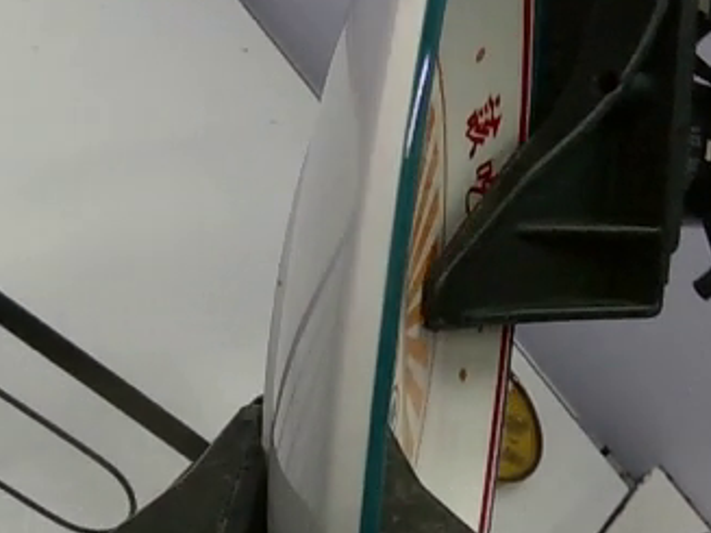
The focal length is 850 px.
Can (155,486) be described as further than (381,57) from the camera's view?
Yes

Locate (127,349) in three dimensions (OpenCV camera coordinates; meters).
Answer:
(-0.146, 0.053, 0.540)

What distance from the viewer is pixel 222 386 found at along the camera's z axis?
56.9cm

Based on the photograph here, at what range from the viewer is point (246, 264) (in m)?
0.666

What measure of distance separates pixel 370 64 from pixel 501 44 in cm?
12.5

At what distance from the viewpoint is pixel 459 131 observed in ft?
0.699

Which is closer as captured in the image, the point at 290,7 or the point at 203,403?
the point at 203,403

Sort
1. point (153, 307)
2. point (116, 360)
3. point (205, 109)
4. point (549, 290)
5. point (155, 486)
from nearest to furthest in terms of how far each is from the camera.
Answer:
point (549, 290) < point (155, 486) < point (116, 360) < point (153, 307) < point (205, 109)

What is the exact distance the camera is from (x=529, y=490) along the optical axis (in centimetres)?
70.2

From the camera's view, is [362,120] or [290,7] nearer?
[362,120]

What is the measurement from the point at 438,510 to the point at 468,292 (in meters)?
0.117

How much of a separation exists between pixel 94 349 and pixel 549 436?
1.419 ft

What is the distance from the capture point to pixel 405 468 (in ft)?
0.358

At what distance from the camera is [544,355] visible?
0.891 metres

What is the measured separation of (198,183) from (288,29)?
35.9 cm

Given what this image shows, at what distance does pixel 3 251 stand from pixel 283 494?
48.9cm

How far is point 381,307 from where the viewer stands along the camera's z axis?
8.2cm

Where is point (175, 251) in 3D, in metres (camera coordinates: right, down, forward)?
(-0.133, -0.011, 0.626)

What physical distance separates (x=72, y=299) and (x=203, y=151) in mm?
226

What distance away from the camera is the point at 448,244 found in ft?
0.688

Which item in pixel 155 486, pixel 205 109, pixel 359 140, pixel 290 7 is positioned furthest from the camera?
pixel 290 7

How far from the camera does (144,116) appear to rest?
707 mm

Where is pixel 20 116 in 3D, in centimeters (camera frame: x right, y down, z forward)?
(-24.2, -10.8, 61.9)
